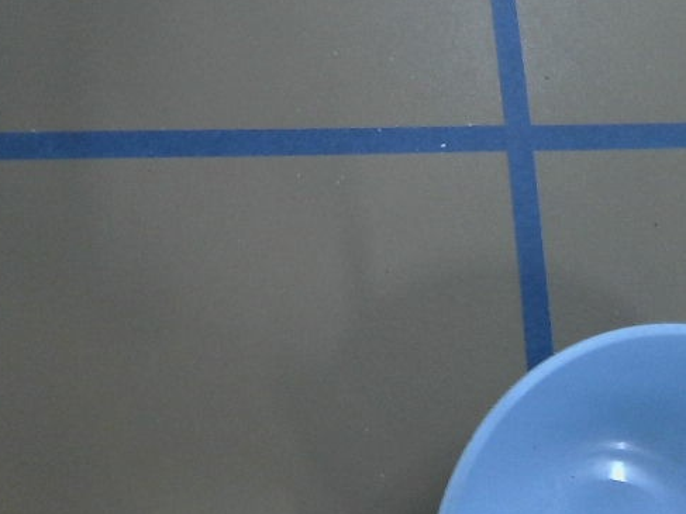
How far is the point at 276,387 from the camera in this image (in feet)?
0.723

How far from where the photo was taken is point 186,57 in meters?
0.240

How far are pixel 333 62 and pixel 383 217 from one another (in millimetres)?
61

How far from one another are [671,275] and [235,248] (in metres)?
0.156

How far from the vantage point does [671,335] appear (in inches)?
6.69

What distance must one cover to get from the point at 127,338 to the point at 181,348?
0.058 feet

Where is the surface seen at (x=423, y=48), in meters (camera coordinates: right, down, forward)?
(0.030, -0.078, 0.243)

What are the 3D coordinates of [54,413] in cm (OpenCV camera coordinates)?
(-9.3, 5.0, 21.7)

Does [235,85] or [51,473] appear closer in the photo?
[51,473]

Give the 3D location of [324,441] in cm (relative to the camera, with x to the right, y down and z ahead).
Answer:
(-0.6, 6.1, 21.7)

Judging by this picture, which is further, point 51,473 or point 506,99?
point 506,99

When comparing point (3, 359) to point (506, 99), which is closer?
point (3, 359)

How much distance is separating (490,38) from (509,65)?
13 mm

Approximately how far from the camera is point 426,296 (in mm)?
227

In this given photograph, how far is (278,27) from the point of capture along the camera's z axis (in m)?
0.243

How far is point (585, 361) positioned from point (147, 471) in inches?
5.53

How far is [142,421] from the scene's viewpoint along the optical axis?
0.217 meters

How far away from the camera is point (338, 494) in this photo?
0.704 ft

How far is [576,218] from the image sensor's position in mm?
233

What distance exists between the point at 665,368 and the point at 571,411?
0.029m

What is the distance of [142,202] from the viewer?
0.230m
